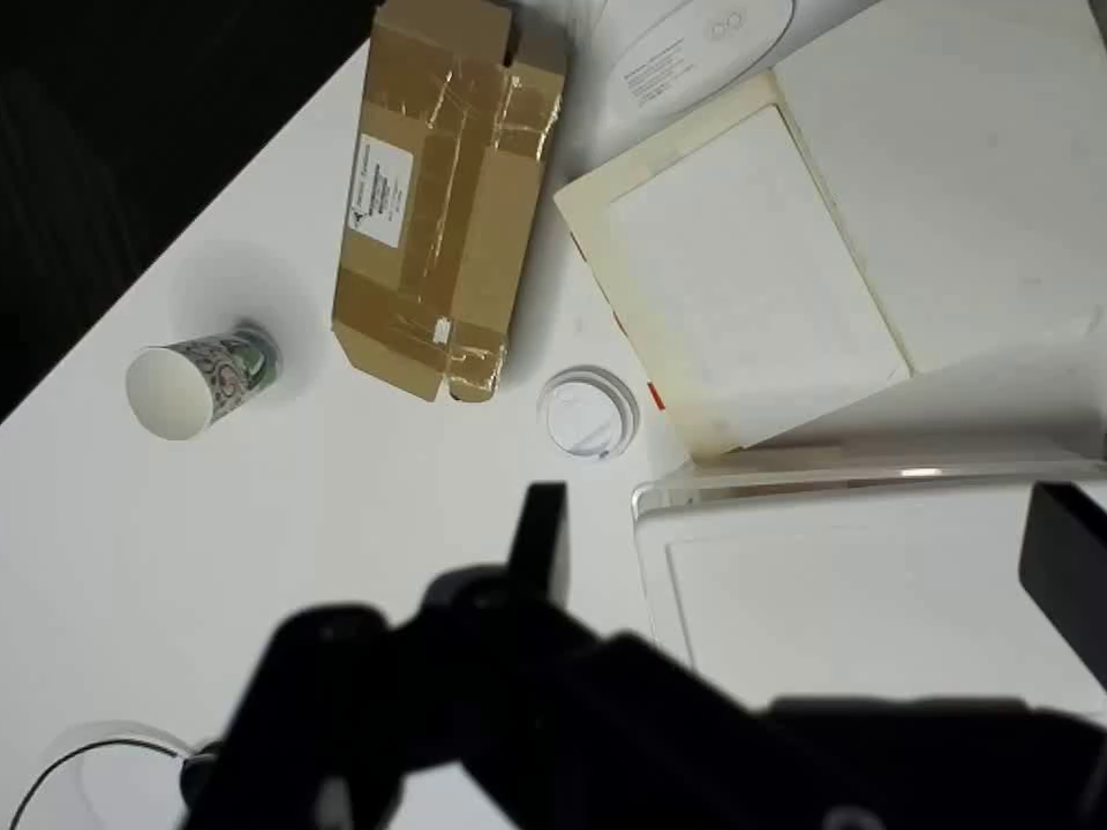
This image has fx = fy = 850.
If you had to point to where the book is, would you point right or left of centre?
right

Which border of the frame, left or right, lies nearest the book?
right

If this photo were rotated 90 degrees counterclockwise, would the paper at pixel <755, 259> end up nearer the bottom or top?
top

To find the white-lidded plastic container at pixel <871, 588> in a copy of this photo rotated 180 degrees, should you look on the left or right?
left

